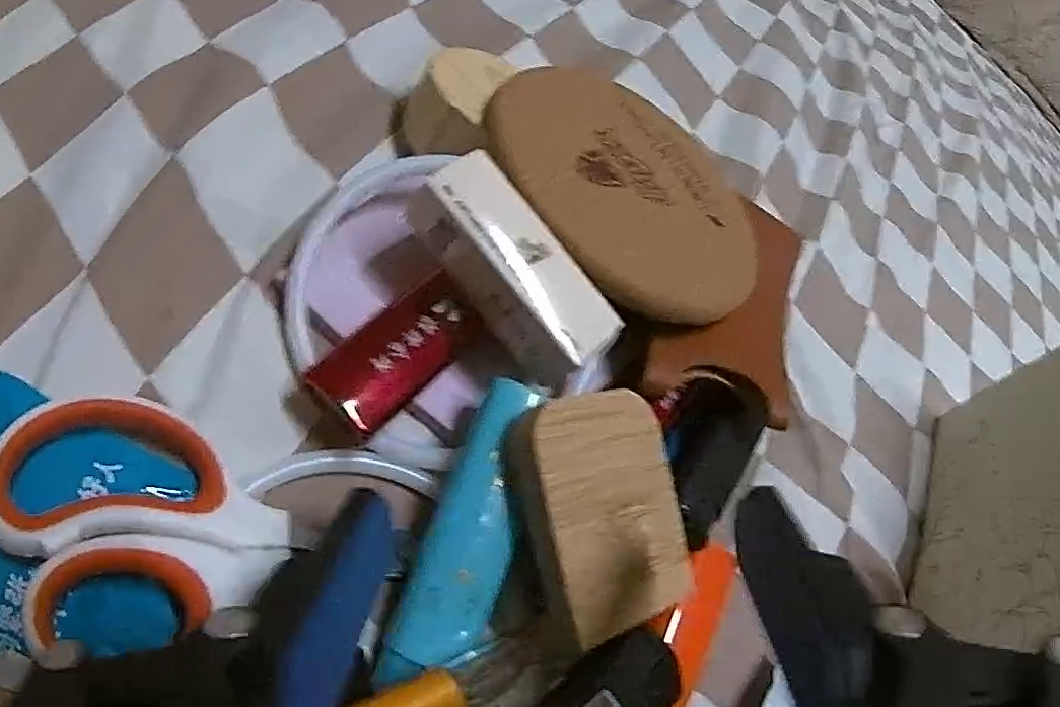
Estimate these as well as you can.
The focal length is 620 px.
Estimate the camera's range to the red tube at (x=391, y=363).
13.5 cm

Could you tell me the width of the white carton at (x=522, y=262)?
2.5 cm

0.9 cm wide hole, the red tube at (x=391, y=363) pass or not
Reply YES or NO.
NO

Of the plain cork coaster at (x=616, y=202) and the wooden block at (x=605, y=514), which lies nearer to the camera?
The wooden block

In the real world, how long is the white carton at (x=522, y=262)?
5.6 cm

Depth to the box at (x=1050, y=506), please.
14.9 cm

